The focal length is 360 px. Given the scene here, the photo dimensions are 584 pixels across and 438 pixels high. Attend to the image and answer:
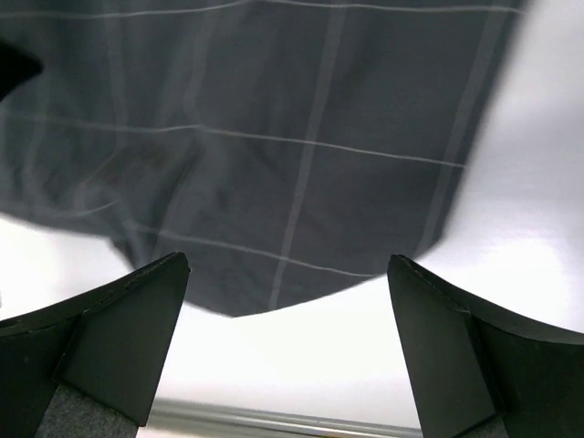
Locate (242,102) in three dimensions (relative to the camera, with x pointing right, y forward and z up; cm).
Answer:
(-4.6, 28.1, 8.9)

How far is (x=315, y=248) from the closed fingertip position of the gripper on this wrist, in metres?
0.149

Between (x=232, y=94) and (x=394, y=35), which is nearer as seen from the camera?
(x=394, y=35)

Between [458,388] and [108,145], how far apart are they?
13.93 inches

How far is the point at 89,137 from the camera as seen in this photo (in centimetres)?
34.3

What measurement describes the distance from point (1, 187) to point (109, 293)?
433 mm

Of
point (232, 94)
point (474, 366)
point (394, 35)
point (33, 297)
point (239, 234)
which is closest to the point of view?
point (474, 366)

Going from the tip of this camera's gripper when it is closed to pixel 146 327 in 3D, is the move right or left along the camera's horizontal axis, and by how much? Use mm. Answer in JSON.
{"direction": "left", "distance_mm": 43}

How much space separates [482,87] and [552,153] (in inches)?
2.38

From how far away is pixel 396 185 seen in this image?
0.844 ft

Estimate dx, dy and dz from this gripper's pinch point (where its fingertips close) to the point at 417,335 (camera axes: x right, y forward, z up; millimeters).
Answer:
(43, -36, -19)

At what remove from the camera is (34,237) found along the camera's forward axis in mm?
423

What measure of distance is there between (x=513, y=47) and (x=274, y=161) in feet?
0.575

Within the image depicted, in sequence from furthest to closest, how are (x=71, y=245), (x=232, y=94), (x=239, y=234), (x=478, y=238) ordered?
(x=71, y=245), (x=239, y=234), (x=232, y=94), (x=478, y=238)

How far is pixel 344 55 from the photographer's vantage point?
245 mm

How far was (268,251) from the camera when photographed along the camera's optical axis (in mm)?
313

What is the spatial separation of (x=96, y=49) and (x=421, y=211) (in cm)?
30.7

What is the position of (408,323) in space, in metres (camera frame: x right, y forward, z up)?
(0.037, 0.122, -0.037)

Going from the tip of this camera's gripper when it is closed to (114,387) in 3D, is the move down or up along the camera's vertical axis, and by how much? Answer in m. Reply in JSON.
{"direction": "down", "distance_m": 0.026}

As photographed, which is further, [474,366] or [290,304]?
[290,304]

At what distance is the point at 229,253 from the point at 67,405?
0.835ft

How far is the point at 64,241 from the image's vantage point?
1.332ft

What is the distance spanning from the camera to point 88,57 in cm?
31.6

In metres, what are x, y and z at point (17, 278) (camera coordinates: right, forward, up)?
(-0.367, 0.460, -0.081)

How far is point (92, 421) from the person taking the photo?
0.277 feet

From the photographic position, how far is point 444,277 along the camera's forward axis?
0.269 metres

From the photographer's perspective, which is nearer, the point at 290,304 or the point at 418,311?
the point at 418,311
